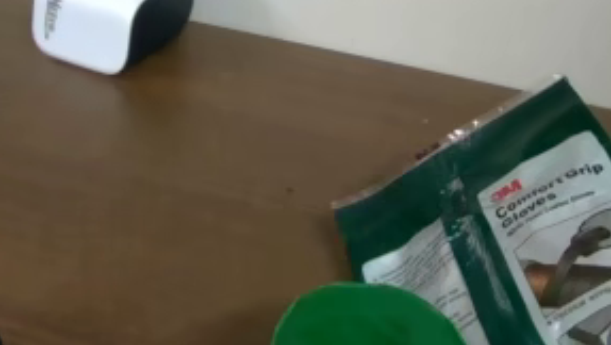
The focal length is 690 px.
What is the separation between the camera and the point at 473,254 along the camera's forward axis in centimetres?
30.2

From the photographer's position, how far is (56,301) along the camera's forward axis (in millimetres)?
337

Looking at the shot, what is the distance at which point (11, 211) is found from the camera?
38.7 cm

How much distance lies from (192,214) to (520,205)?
0.190 meters

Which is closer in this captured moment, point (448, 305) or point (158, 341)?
point (448, 305)

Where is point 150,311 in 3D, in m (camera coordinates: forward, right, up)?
(0.339, -0.074, -0.066)

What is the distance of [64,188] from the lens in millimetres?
410

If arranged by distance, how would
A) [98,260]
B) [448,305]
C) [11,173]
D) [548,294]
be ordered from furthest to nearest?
[11,173] > [98,260] > [448,305] > [548,294]

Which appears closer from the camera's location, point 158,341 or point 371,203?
point 158,341

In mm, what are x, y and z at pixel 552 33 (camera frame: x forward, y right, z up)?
(576, 212, 119)

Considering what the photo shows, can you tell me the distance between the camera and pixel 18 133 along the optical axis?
451 mm

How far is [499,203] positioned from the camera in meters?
0.311

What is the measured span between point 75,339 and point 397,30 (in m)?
0.396

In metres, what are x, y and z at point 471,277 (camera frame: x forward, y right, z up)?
(0.295, 0.071, -0.044)

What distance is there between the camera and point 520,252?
28.5cm

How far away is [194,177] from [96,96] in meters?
0.122

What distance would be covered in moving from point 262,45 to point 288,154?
17.9 cm

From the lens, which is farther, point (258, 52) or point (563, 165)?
point (258, 52)

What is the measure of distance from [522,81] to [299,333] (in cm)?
44.8

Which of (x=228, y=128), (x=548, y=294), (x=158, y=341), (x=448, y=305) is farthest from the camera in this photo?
(x=228, y=128)

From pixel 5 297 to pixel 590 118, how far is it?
0.285m

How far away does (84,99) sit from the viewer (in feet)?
1.635

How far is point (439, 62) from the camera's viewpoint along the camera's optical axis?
613mm
